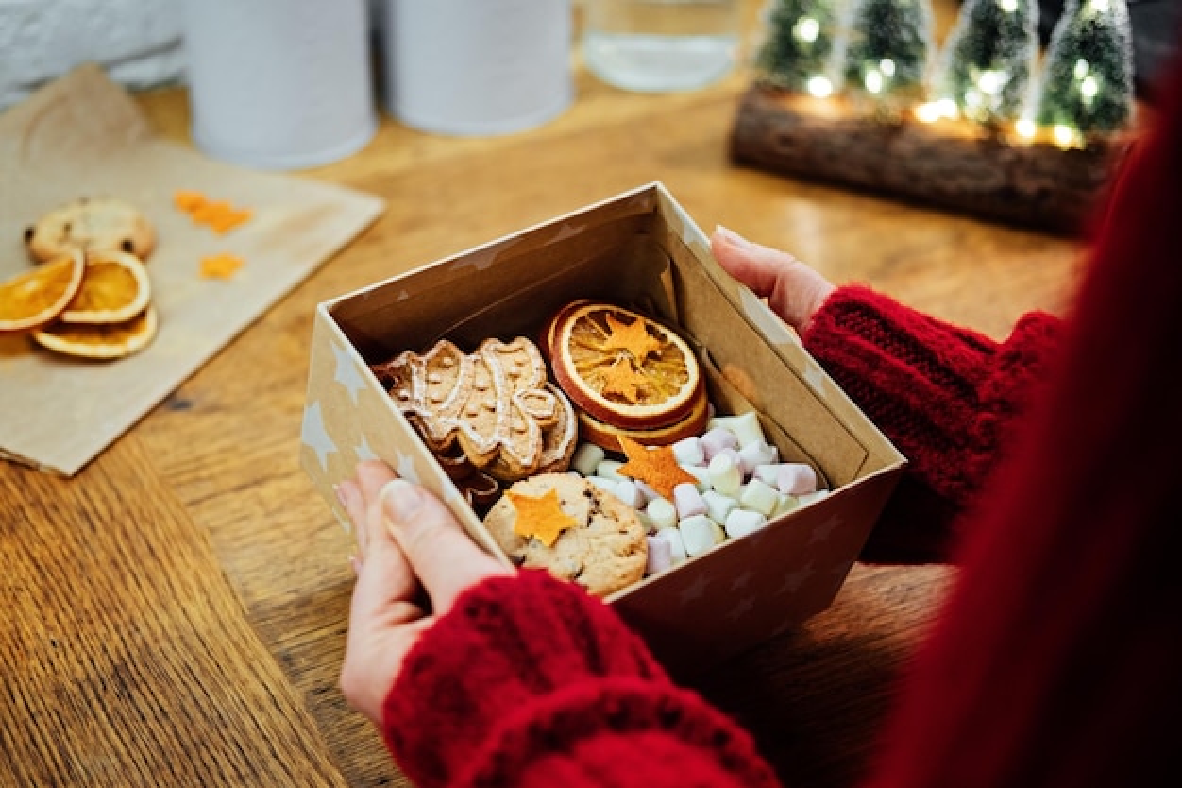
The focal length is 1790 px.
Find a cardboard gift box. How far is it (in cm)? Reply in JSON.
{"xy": [731, 365], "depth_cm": 70.6}
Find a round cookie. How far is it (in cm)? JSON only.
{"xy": [578, 545], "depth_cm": 62.8}
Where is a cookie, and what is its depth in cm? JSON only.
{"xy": [486, 405], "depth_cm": 67.7}
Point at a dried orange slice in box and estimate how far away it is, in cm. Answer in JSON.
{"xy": [624, 365], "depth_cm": 70.4}
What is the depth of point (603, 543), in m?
0.630
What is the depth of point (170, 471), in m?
0.763
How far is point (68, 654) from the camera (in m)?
0.677
